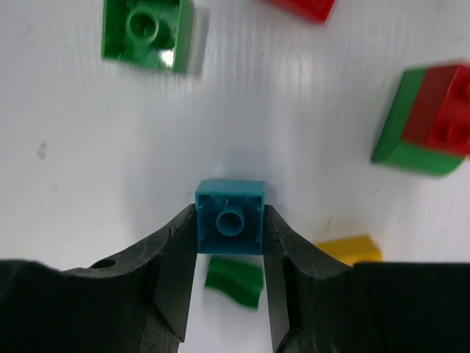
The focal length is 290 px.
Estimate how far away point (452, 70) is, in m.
0.102
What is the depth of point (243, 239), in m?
0.143
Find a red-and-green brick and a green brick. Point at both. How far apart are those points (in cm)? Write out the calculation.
Red-and-green brick: pixel (429, 122), depth ≈ 10.8 cm
Green brick: pixel (147, 33), depth ≈ 12.2 cm
Difference in the image plane ≈ 11.8 cm
Depth difference = 12.2 − 10.8 = 1.4 cm
Distance = √(difference in the image plane² + depth difference²) = √(11.8² + 1.4²) = 11.9 cm
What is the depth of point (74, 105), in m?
0.147
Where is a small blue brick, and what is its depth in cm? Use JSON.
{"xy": [230, 217], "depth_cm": 14.2}
